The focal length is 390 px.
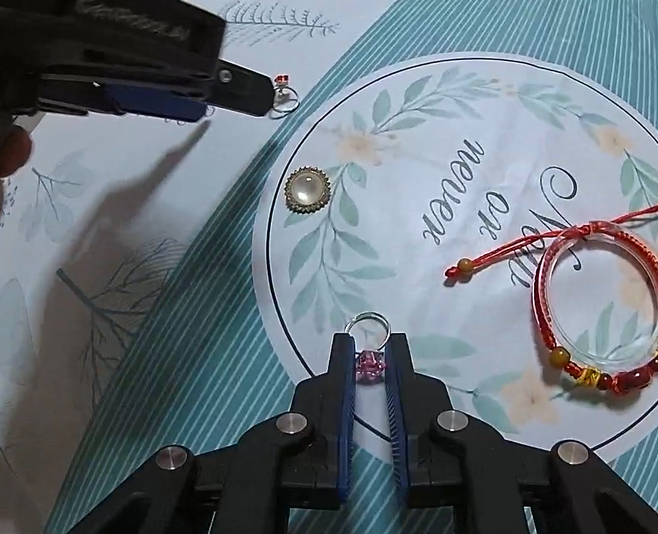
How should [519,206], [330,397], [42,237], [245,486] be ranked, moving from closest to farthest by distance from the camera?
[245,486]
[330,397]
[519,206]
[42,237]

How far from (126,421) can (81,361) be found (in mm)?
44

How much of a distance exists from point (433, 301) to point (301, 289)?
0.162 feet

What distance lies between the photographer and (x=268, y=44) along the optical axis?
22.5 centimetres

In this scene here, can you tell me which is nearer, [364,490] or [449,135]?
[364,490]

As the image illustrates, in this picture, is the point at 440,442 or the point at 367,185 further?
the point at 367,185

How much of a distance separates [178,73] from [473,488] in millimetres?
120

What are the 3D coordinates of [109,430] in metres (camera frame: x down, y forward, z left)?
(0.074, 0.145, 0.100)

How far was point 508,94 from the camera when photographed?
0.535 ft

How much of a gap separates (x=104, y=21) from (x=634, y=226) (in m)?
0.192

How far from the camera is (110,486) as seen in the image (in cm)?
13.4

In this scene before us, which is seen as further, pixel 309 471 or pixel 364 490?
pixel 364 490

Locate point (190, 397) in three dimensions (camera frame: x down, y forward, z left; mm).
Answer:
(51, 142, 56)

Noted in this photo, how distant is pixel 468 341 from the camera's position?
0.412 feet

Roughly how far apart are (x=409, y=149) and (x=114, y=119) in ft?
0.701

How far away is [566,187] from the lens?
13.7 centimetres

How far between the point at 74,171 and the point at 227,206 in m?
0.150

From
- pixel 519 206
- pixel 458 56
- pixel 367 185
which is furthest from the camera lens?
pixel 458 56

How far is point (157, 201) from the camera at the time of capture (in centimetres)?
18.9

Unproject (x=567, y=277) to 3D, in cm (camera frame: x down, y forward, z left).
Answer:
(0.4, 12.4, -8.7)

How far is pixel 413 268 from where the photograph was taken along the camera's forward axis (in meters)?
0.141

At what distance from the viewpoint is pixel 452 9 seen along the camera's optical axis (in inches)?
7.92

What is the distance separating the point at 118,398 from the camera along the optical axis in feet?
0.491
